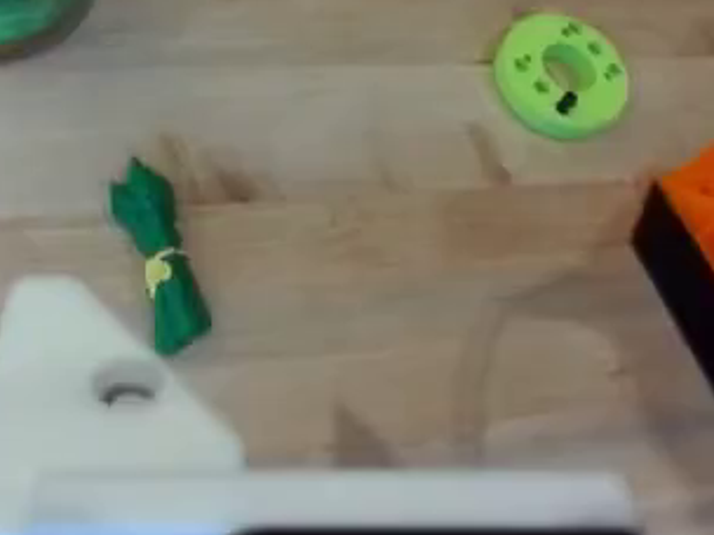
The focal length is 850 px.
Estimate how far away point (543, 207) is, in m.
0.529
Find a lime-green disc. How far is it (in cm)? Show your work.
Position in the image: (560, 64)
Endpoints: (499, 47), (623, 109)
Size in pixels = sqrt((623 - 499)^2 + (109 - 47)^2) = 139 px
Actual size: about 8.8 cm
Depth = focal length * actual size / size in pixels = 850 * 8.8 / 139 = 53.8 cm
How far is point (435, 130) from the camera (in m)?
0.539
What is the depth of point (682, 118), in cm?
58.4
